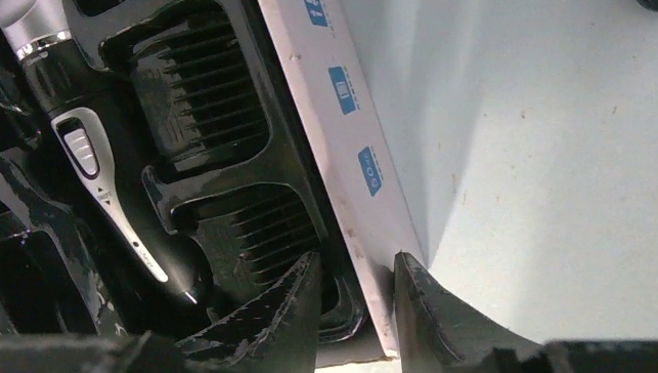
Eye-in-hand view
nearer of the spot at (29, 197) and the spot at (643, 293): spot at (643, 293)
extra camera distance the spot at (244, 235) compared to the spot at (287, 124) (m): 0.021
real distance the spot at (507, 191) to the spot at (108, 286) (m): 0.167
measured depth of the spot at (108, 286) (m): 0.185
